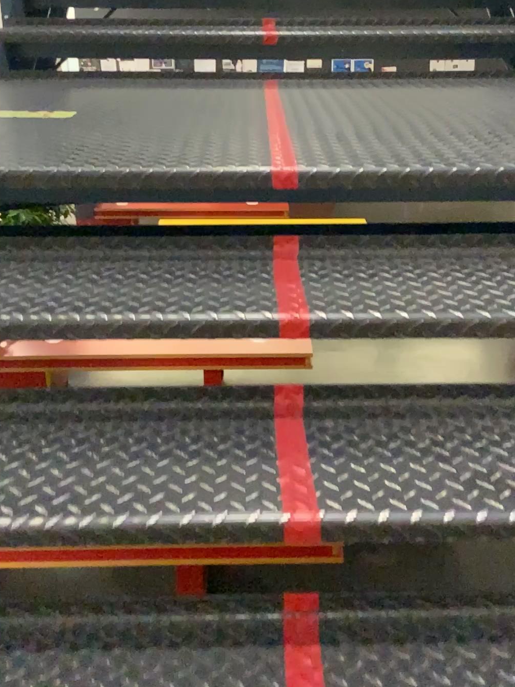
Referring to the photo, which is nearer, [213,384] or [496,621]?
[496,621]

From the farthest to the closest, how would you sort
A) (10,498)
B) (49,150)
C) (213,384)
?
(49,150) → (213,384) → (10,498)

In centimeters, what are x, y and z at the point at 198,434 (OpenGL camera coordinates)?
(-9, -14, -129)

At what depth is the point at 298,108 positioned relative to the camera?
2.11 meters

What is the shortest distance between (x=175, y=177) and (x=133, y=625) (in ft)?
2.62

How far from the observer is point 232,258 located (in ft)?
4.93

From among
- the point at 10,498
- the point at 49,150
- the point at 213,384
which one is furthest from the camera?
the point at 49,150

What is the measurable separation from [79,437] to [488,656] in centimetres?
66

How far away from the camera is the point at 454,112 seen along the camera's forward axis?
6.77ft

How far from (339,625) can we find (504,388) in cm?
49

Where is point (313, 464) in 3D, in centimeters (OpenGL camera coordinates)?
(8, -18, -122)

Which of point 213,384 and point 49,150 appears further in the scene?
point 49,150

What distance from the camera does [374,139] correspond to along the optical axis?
179cm

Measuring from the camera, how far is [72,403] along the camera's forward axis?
1.35 meters

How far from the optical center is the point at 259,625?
1173mm

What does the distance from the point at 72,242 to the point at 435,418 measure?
0.76 metres

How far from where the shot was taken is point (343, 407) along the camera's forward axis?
1.36m

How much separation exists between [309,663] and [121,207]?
891mm

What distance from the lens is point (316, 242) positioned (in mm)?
1563

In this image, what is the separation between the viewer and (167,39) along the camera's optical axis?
2846 millimetres

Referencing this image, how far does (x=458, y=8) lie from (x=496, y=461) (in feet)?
7.85

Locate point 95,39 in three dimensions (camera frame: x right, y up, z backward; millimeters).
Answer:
(-592, 1103, -2892)
